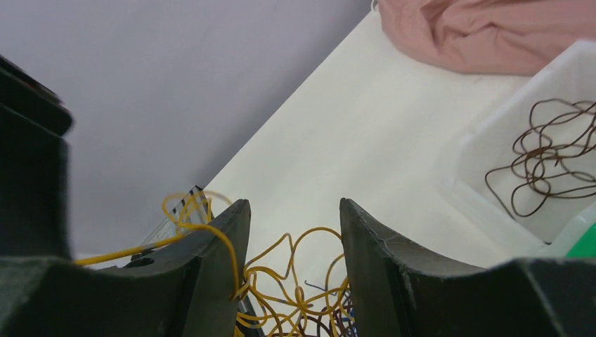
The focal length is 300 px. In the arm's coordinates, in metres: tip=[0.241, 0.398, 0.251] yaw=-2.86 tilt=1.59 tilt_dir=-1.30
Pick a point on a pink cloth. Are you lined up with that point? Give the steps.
Pink cloth: pixel (493, 36)
Going straight down, the gripper lands at: (429, 314)
Gap right in the picture ≈ 0.179 m
Gap up in the picture ≈ 0.301 m
Picture right, in the arm's axes = (cos(yaw), sin(yaw)) = (cos(-2.86), sin(-2.86)) = (-0.961, -0.278)
Picture up, in the arm's axes = (-sin(yaw), cos(yaw)) = (0.278, -0.961)
Move = gap right · picture right + gap up · picture up = 0.179 · (-0.961, -0.278) + 0.301 · (0.278, -0.961) = (-0.088, -0.339) m
Goal = tip + move = (0.241, 0.398) + (-0.088, -0.339) = (0.153, 0.059) m
Distance to move = √((-0.088)² + (-0.339)²) = 0.350 m
Lined up (within 0.02 m)? 0.350 ≥ 0.02, so no
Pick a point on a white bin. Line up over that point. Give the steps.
White bin: pixel (478, 152)
Going straight down, the gripper lands at: (429, 314)
Gap right in the picture ≈ 0.100 m
Gap up in the picture ≈ 0.125 m
Picture right, in the arm's axes = (cos(yaw), sin(yaw)) = (cos(-2.86), sin(-2.86)) = (-0.961, -0.278)
Picture up, in the arm's axes = (-sin(yaw), cos(yaw)) = (0.278, -0.961)
Move = gap right · picture right + gap up · picture up = 0.100 · (-0.961, -0.278) + 0.125 · (0.278, -0.961) = (-0.061, -0.148) m
Goal = tip + move = (0.241, 0.398) + (-0.061, -0.148) = (0.180, 0.250) m
Distance to move = √((-0.061)² + (-0.148)²) = 0.160 m
Lined up before the move (within 0.02 m)? 0.160 ≥ 0.02, so no
